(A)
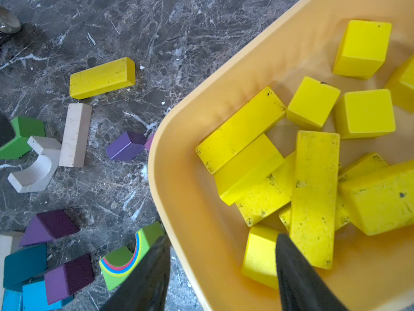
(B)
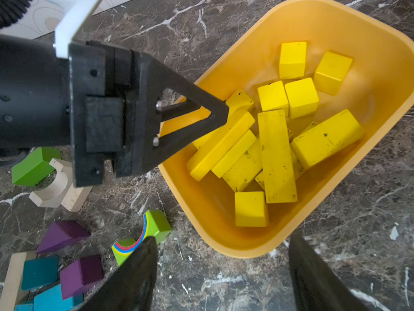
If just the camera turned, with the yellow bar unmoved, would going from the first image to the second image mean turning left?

Yes.

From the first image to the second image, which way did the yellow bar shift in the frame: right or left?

Right.

